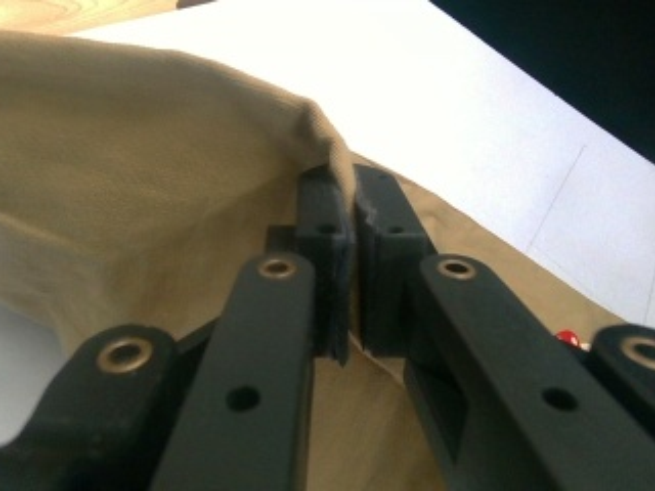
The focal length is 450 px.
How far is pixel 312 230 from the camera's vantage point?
0.297 ft

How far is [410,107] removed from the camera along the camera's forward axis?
355 millimetres

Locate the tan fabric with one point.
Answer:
(185, 174)

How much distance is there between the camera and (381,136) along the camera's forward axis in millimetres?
321

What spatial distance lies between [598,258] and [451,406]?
311 millimetres

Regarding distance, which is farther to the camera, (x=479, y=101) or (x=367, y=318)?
(x=479, y=101)

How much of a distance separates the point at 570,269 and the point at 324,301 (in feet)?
0.913

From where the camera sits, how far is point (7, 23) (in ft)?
0.920

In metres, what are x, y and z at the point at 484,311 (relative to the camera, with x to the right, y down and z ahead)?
(0.024, 0.010, 0.069)

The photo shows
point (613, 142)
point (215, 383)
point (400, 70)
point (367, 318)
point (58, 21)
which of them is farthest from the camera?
point (613, 142)

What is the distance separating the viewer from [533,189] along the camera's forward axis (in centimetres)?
35.1

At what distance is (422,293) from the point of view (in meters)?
0.079

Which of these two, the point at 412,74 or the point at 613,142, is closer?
the point at 412,74

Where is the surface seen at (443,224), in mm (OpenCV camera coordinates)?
(74, -14, 287)

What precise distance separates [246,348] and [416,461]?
0.155 m

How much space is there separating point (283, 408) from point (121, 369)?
2.5 cm

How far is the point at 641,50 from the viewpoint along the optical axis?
2.436ft

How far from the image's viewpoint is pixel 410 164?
0.314m
